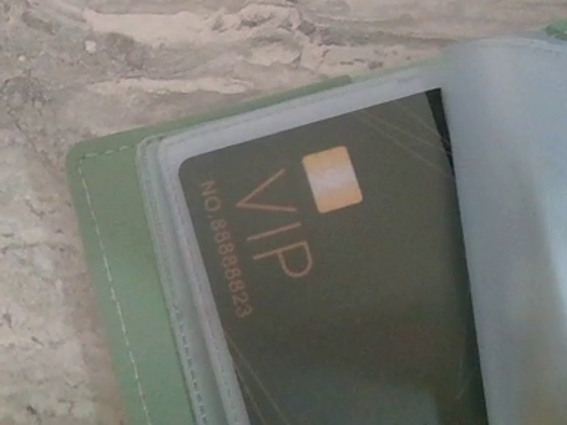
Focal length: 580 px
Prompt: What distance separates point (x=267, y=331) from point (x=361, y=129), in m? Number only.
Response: 0.040

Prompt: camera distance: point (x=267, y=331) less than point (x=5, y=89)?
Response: Yep

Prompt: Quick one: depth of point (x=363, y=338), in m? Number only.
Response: 0.100

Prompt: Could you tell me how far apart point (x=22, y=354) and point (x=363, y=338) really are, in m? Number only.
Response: 0.066

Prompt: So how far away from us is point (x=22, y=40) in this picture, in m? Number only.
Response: 0.123

